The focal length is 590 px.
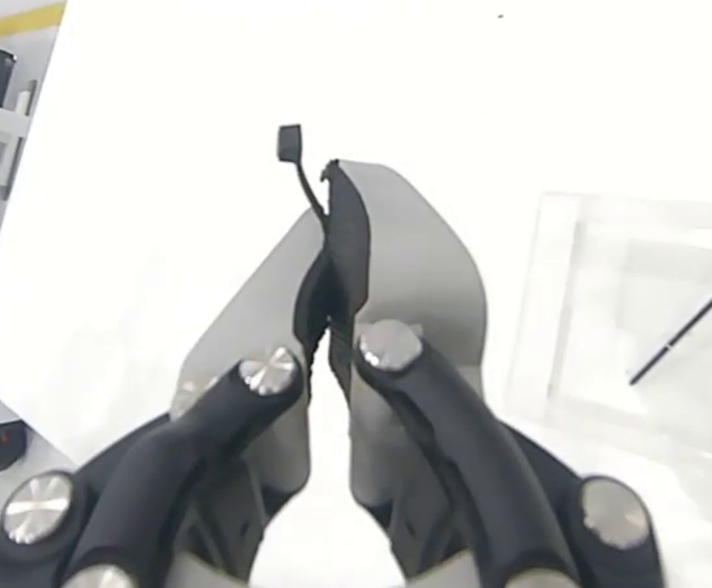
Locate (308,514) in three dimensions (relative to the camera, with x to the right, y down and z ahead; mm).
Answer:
(-27, 125, 368)

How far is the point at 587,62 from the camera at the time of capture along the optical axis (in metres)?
0.268

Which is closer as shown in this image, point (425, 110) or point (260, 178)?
point (425, 110)

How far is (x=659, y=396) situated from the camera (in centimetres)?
24.5

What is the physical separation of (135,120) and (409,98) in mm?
300

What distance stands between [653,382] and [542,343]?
5.1 cm

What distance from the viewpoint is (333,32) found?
14.87 inches

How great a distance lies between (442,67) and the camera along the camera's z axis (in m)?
0.322

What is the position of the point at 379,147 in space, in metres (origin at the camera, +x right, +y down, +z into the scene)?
(0.015, -0.093, 0.349)

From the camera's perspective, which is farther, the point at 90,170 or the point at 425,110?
the point at 90,170

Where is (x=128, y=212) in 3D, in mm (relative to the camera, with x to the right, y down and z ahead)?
(-200, -76, 515)

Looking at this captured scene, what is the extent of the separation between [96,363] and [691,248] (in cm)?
47.4

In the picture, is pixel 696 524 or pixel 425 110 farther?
pixel 425 110

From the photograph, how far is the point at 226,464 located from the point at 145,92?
0.510 meters

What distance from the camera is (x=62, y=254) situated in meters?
0.579

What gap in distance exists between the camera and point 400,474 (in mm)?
91

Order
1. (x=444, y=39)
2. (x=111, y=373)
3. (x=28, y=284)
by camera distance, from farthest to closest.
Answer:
(x=28, y=284), (x=111, y=373), (x=444, y=39)

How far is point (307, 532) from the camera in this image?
1.205 feet

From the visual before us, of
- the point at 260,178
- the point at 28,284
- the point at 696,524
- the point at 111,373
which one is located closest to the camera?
the point at 696,524

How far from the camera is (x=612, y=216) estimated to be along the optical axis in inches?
10.22

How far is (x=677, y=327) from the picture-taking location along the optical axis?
241mm

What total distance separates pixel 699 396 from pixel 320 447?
0.209 metres
